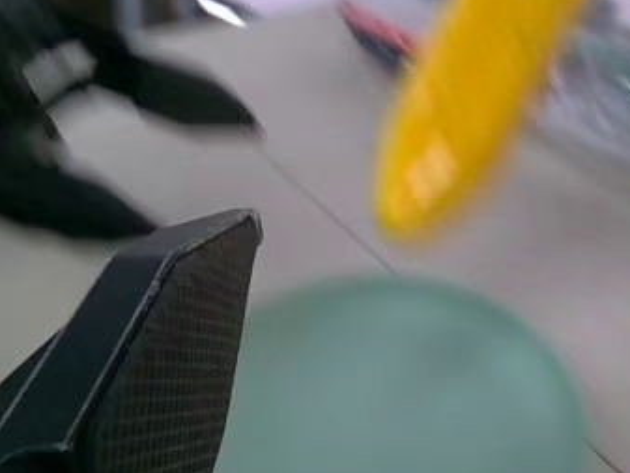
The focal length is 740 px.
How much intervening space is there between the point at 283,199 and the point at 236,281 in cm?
42.6

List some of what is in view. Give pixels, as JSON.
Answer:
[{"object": "plate", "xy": [389, 451]}]

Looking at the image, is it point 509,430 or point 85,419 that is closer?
point 85,419

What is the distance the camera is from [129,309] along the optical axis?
0.071 m

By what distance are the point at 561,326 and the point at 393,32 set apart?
1.071 feet

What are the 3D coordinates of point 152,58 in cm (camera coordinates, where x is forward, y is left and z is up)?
(30.1, 6.4, 7.1)

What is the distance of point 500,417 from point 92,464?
32.0 centimetres

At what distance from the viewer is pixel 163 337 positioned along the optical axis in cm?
7.2

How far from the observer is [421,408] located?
0.364m

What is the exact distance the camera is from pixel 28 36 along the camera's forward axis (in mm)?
266

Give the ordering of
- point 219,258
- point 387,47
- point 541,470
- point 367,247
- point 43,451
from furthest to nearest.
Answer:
point 387,47, point 367,247, point 541,470, point 219,258, point 43,451

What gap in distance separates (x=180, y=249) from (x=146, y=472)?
0.88 inches

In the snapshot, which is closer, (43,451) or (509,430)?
(43,451)

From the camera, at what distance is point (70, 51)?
0.284 m

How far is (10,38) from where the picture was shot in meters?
0.260

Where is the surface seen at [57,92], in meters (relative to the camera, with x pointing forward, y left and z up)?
(0.284, 0.095, 0.054)

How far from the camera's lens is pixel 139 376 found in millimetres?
68

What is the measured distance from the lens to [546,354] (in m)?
0.378
